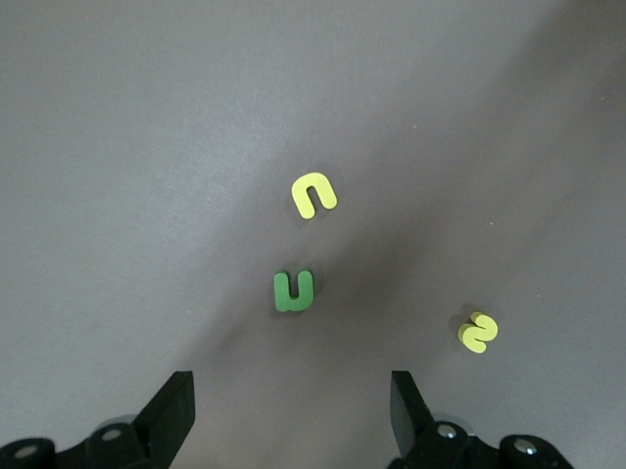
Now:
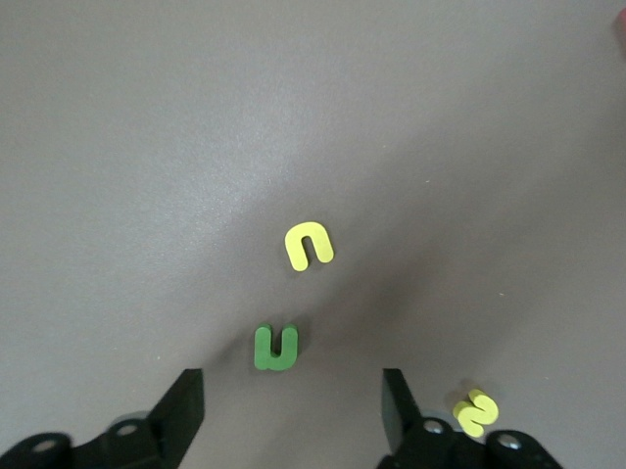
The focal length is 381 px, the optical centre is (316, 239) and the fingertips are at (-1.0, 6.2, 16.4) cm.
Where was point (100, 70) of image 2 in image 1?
[103, 51]
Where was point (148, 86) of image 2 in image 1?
[150, 62]
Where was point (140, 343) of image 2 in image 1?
[170, 300]
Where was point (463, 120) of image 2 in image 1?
[442, 67]
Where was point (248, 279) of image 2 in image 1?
[261, 231]
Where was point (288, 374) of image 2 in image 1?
[307, 314]
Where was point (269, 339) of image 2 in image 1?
[286, 284]
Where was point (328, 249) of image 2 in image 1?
[332, 196]
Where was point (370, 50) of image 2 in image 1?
[351, 9]
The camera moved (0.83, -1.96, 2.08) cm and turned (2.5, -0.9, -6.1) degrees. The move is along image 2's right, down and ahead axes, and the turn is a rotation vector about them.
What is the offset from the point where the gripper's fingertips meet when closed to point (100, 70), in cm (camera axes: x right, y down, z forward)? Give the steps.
Match in image 1: (103, 51)
Lens distortion: small
Corrected for the turn = (103, 51) rotated by (-2.5, 0.9, 6.1) degrees = (135, 52)
Disparity in x = 135 - 100 = 35 px
Pixels from centre = 135 - 316 = -181 px
Depth = (focal length × move right - pixels from centre × move ahead) / disparity = (381 × 0.83 - (-181) × 2.08) / 35 = (316.23 - (-376.48)) / 35 = 692.71 / 35 = 19.8 cm
Right of the camera ≈ -11.4 cm
Down from the camera ≈ -8.9 cm
From the fingertips = (right, down, depth) - fingertips = (-11.4, -8.9, 19.8) - (-1.0, 6.2, 16.4) = (-10.4, -15.1, 3.4) cm
If I closed now, would that point be between the fingertips? no
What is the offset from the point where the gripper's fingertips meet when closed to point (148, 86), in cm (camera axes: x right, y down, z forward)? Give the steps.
Match in image 1: (150, 62)
Lens distortion: small
Corrected for the turn = (150, 62) rotated by (-2.5, 0.9, 6.1) degrees = (179, 67)
Disparity in x = 179 - 148 = 31 px
Pixels from centre = 179 - 316 = -137 px
Depth = (focal length × move right - pixels from centre × move ahead) / disparity = (381 × 0.83 - (-137) × 2.08) / 31 = (316.23 - (-284.96)) / 31 = 601.19 / 31 = 19.4 cm
Right of the camera ≈ -8.7 cm
Down from the camera ≈ -7.9 cm
From the fingertips = (right, down, depth) - fingertips = (-8.7, -7.9, 19.4) - (-1.0, 6.2, 16.4) = (-7.7, -14.1, 3.0) cm
If I closed now, would that point be between the fingertips? no
